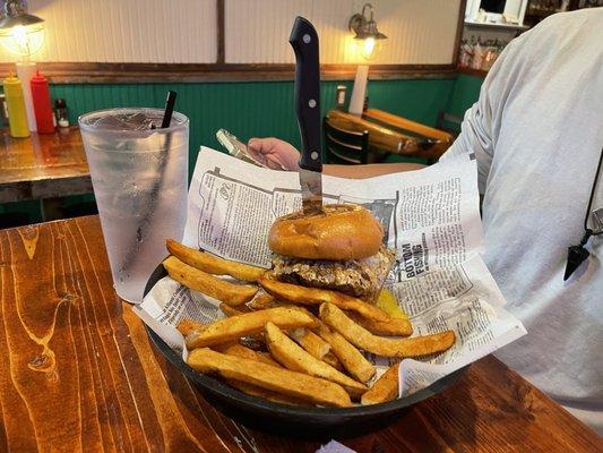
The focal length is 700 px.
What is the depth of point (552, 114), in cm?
68.4
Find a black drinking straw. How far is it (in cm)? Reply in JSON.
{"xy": [158, 181], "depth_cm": 58.2}
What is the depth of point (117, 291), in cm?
60.2
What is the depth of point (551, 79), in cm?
69.4
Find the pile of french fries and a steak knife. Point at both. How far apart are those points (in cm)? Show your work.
Pile of french fries: pixel (292, 335), depth: about 49.8 cm
Steak knife: pixel (307, 111), depth: about 53.9 cm
Difference across the image: about 16.7 cm
Depth difference = 53.9 - 49.8 = 4.1 cm
Distance = sqrt(difference across the image^2 + depth difference^2) = sqrt(16.7^2 + 4.1^2) = 17.2 cm
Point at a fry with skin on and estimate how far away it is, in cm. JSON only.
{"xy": [269, 377], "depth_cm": 44.4}
